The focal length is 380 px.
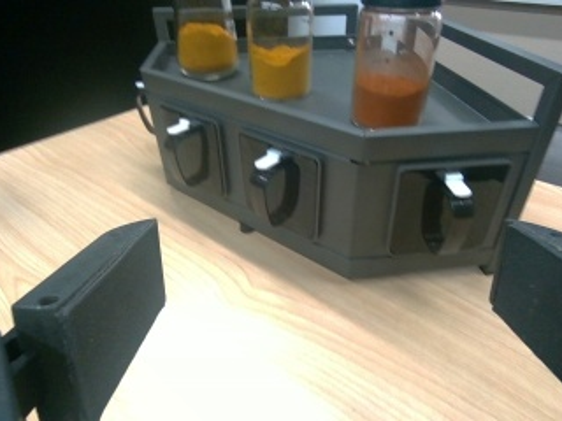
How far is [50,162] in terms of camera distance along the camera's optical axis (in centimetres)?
46.0

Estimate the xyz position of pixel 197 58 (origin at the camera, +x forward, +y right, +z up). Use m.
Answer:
(0.384, -0.083, 0.151)

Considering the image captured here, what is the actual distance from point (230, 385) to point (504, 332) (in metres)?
0.17

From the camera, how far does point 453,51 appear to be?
59.31 inches

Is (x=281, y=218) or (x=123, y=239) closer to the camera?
(x=123, y=239)

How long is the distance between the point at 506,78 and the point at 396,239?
58.67 inches

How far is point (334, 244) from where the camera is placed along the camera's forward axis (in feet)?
0.88

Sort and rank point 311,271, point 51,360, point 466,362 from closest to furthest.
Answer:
point 51,360
point 466,362
point 311,271

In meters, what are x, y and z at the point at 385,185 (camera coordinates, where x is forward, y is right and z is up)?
(0.229, 0.063, 0.015)

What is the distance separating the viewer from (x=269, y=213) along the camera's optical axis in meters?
0.27

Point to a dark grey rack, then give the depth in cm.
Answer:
[362, 188], 23.0 cm

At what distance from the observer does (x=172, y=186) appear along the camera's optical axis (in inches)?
15.68

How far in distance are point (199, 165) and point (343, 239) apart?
0.458ft

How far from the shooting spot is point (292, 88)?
34.3 cm

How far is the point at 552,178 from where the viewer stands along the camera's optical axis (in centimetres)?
165.8

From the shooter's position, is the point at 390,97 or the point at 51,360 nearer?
the point at 51,360

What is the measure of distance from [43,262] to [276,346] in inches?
8.07

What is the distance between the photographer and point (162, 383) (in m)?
0.22
